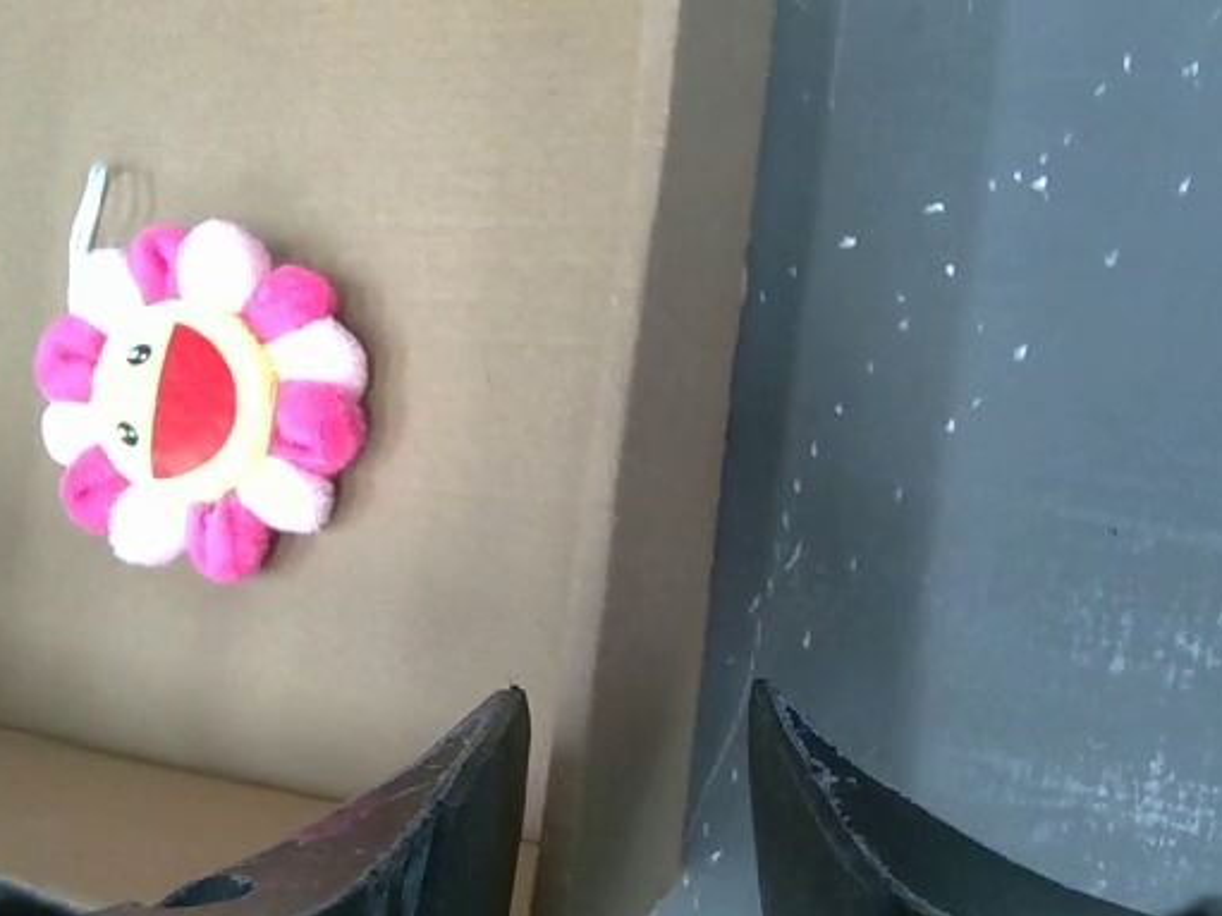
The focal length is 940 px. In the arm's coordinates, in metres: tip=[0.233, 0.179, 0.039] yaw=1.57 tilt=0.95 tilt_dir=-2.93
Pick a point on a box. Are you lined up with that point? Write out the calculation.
Box: pixel (515, 178)
Spot straight below the gripper: (639, 709)
Gap right in the image ~ -0.033 m
Gap up in the image ~ 0.102 m
Image right, in the arm's axes = (cos(yaw), sin(yaw)) = (cos(1.57), sin(1.57)) = (0.001, 1.000)
Image up, in the arm's axes = (-sin(yaw), cos(yaw)) = (-1.000, 0.001)
Move = gap right * image right + gap up * image up = -0.033 * (0.001, 1.000) + 0.102 * (-1.000, 0.001) = (-0.102, -0.033) m
Goal = tip + move = (0.233, 0.179) + (-0.102, -0.033) = (0.131, 0.146) m
Length of the move = sqrt((-0.102)**2 + (-0.033)**2) = 0.107 m
Lined up (within 0.02 m)? 0.107 >= 0.02, so no
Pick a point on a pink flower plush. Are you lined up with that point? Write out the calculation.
Pink flower plush: pixel (197, 369)
Spot straight below the gripper: (639, 709)
Gap right in the image ~ -0.091 m
Gap up in the image ~ 0.063 m
Image right, in the arm's axes = (cos(yaw), sin(yaw)) = (cos(1.57), sin(1.57)) = (0.001, 1.000)
Image up, in the arm's axes = (-sin(yaw), cos(yaw)) = (-1.000, 0.001)
Move = gap right * image right + gap up * image up = -0.091 * (0.001, 1.000) + 0.063 * (-1.000, 0.001) = (-0.063, -0.091) m
Goal = tip + move = (0.233, 0.179) + (-0.063, -0.091) = (0.170, 0.088) m
Length of the move = sqrt((-0.063)**2 + (-0.091)**2) = 0.111 m
Lined up (within 0.02 m)? 0.111 >= 0.02, so no
